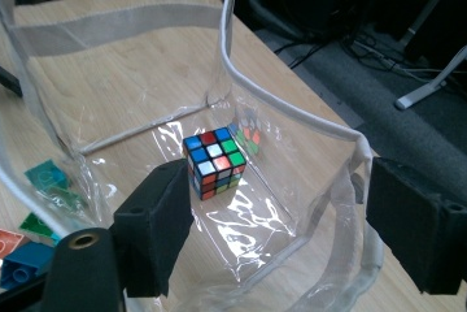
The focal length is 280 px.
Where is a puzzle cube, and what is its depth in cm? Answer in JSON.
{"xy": [212, 152], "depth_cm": 31.7}
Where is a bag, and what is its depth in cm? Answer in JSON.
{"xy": [130, 87], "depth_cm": 41.6}
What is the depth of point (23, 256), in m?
0.250
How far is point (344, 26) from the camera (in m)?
1.721
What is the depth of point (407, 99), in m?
1.604
